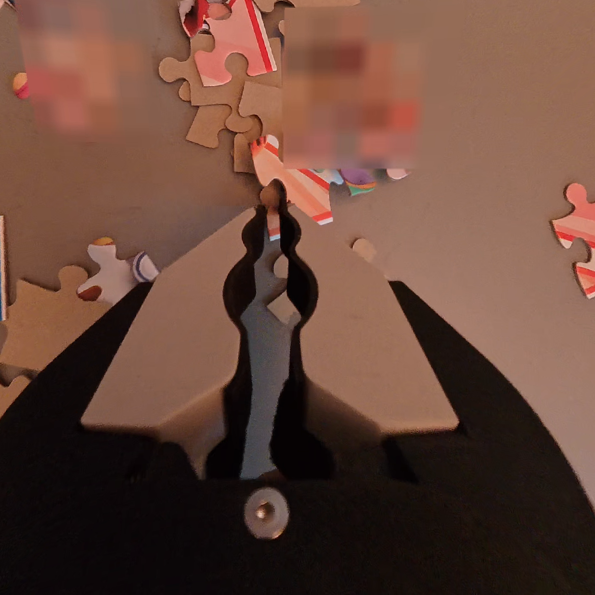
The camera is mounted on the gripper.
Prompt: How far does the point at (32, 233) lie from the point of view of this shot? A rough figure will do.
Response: around 6 inches

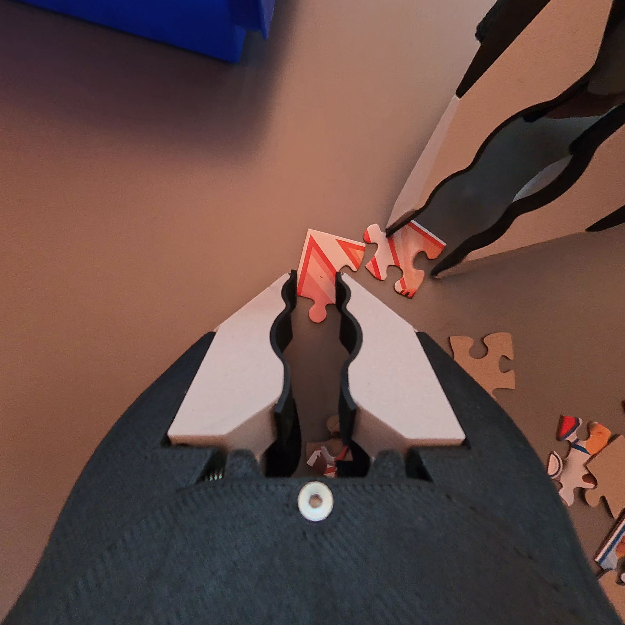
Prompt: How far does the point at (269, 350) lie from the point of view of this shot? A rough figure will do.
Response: around 3 inches

